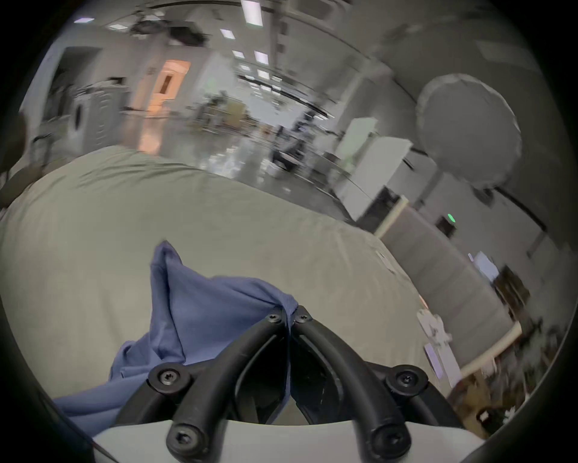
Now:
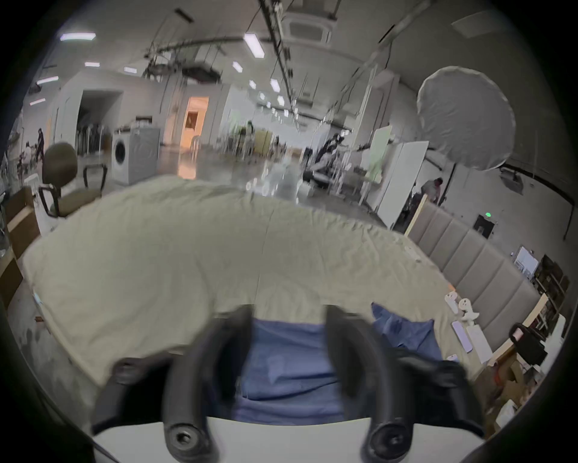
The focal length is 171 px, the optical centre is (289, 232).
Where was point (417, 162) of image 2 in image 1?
[396, 160]
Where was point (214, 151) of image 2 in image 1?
[182, 119]
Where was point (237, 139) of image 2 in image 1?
[209, 108]
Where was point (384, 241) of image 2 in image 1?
[356, 246]
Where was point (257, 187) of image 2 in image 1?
[217, 164]
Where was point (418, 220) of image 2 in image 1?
[395, 225]
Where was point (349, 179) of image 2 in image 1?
[318, 164]
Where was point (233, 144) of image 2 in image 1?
[204, 113]
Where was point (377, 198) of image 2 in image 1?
[344, 187]
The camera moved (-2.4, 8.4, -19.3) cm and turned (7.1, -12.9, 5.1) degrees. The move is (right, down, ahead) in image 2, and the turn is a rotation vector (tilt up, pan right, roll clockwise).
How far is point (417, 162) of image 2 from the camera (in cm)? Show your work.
Match in image 1: (396, 160)
Lens distortion: too large to triangulate
Depth by eye ~ 221.9 cm
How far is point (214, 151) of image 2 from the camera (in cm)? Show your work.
Match in image 1: (182, 119)
Lens distortion: too large to triangulate
Depth by eye ~ 570.1 cm
